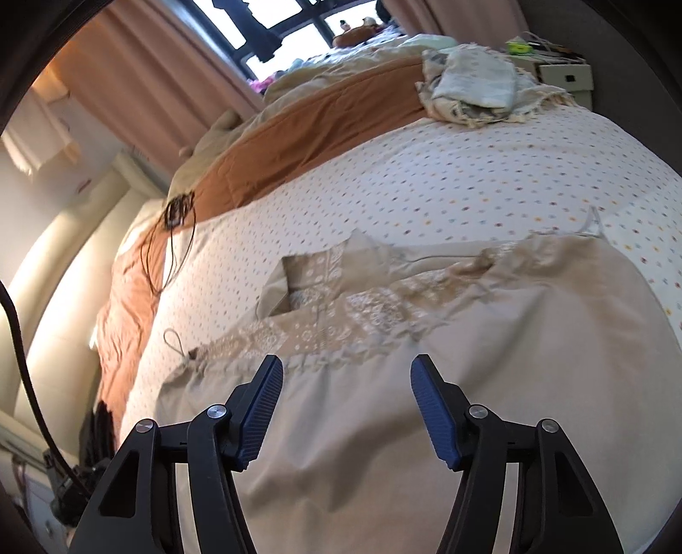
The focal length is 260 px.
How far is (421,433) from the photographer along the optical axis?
0.574 ft

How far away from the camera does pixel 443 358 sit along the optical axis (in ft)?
0.668

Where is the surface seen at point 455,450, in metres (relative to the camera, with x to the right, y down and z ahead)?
(0.031, 0.044, 0.059)

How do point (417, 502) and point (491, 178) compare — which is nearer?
point (417, 502)

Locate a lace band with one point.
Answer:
(384, 313)

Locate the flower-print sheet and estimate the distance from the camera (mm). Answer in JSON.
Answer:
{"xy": [426, 179], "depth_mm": 356}

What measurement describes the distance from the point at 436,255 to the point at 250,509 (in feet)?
1.090

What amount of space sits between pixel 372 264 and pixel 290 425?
0.189m

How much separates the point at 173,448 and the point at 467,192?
1.215 ft

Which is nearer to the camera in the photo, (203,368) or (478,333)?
(478,333)

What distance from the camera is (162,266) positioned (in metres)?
0.700

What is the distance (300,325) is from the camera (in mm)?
293

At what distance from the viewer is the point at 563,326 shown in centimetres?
15.9

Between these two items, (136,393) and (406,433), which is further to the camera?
(136,393)

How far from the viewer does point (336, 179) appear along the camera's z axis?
499 millimetres

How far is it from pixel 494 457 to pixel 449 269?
210 millimetres

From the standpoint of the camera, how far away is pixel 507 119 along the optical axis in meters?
0.342

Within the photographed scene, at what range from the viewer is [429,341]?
21.9 cm

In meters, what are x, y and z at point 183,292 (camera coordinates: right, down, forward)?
(-0.435, -0.003, 0.611)
